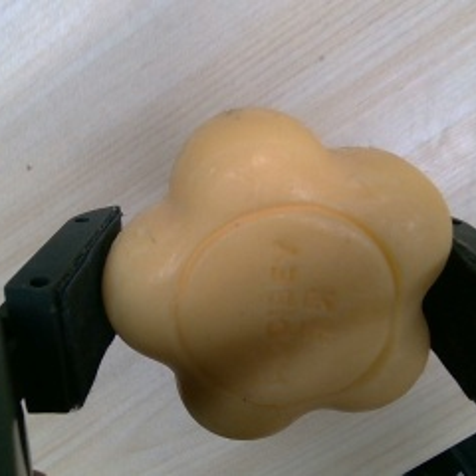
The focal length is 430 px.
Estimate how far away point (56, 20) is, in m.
0.128
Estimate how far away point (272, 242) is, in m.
0.070
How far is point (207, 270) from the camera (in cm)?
7.1
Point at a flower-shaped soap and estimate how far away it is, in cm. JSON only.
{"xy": [272, 270], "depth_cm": 7.1}
